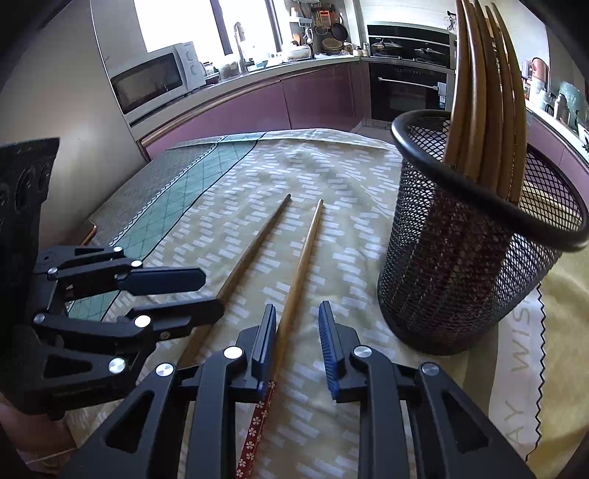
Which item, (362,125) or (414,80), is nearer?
(414,80)

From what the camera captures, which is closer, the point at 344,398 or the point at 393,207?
the point at 344,398

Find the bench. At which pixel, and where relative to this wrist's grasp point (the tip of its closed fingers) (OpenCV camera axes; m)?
[258, 177], offset (-0.042, -0.122, 0.107)

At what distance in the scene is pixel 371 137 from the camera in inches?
72.85

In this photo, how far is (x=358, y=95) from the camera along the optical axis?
175.3 centimetres

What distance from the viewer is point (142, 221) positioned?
0.234 m

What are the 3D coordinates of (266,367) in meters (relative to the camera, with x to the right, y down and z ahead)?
(-0.011, 0.043, 0.078)

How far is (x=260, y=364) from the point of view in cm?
7.5

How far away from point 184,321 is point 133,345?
32mm

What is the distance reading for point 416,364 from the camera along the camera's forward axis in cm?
9.7

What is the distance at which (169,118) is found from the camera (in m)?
0.495

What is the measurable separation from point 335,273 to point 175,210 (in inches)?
7.68

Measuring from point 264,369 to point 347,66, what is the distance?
2.162m

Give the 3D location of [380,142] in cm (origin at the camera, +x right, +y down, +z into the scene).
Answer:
(10.7, -14.1, 24.5)

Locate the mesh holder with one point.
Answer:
[468, 280]

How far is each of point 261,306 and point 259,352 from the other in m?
0.058

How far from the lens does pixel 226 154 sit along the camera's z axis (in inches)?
11.77

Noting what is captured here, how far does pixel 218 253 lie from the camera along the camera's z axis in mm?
175

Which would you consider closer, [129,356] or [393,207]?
[129,356]

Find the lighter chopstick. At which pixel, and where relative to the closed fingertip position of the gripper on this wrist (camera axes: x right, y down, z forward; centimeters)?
(300, 264), offset (0.2, -3.1, 2.0)
